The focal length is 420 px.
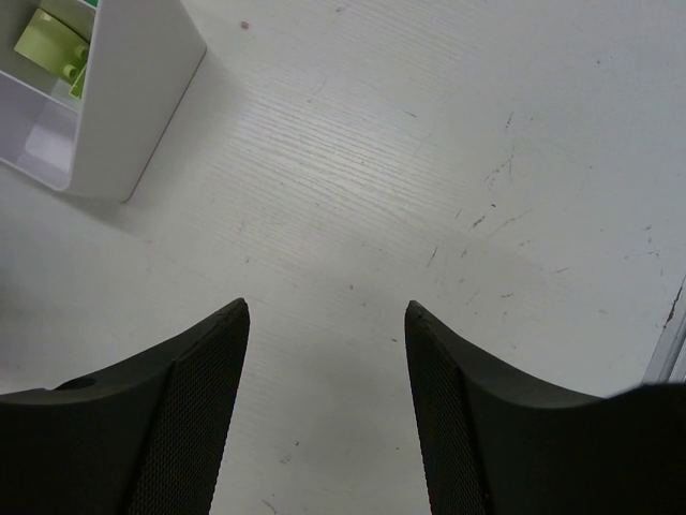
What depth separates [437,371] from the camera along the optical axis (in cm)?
9.7

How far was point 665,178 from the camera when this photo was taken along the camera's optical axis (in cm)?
31.9

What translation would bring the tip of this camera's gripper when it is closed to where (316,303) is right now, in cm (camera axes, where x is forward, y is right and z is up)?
(17.2, -1.4, -1.3)

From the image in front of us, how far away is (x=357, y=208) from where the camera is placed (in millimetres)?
321

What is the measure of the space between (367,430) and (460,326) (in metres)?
0.107

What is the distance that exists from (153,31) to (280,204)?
13.5 centimetres

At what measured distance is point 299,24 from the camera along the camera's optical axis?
0.320 meters

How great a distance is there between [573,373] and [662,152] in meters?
0.183

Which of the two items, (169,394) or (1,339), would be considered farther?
(1,339)

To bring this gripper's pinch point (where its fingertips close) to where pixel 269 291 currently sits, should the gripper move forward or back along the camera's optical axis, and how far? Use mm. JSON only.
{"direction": "forward", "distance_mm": 172}

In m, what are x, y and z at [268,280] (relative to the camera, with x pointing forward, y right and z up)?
(0.322, -0.057, -0.013)

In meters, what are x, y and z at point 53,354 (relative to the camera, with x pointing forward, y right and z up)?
(0.323, -0.226, -0.070)

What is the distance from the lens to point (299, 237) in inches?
12.65

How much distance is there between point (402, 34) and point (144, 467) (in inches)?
13.15

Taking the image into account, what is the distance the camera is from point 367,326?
322 millimetres

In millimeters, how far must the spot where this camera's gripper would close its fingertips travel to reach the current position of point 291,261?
176

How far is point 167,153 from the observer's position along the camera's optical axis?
0.321 m

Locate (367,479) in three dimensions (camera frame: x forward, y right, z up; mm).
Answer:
(323, 19, -166)

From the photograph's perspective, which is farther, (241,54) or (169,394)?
(241,54)

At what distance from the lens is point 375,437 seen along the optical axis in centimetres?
32.2

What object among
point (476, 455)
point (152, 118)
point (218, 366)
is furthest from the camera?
point (152, 118)

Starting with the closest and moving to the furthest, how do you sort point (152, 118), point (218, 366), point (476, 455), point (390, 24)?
1. point (476, 455)
2. point (218, 366)
3. point (152, 118)
4. point (390, 24)

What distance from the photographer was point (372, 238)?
1.053ft

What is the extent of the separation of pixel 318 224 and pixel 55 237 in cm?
20.5

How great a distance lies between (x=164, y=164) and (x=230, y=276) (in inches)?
3.94

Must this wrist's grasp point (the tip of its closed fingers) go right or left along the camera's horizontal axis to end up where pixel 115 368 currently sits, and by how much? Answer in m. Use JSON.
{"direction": "left", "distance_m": 0.041}

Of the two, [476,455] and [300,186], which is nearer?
[476,455]
